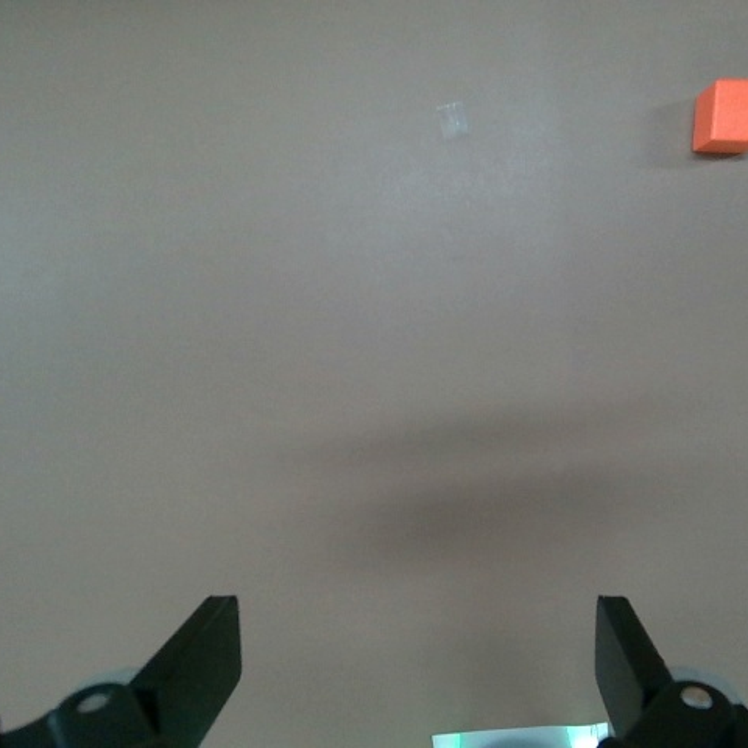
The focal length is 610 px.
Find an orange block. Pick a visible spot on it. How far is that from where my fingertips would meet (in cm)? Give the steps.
Where the fingertips would meet: pixel (420, 609), depth ≈ 16.4 cm
Orange block: pixel (736, 105), depth ≈ 49.9 cm
Forward = object depth - fingertip depth = 49.9 - 16.4 = 33.5 cm
Right of the fingertips ≈ 24.2 cm
Down from the fingertips ≈ -29.2 cm
Total distance = sqrt(forward^2 + right^2 + down^2) = sqrt(33.5^2 + 24.2^2 + (-29.2)^2) = 50.6 cm
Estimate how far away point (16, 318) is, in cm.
59.3
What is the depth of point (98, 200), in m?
0.570
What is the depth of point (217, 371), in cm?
59.7
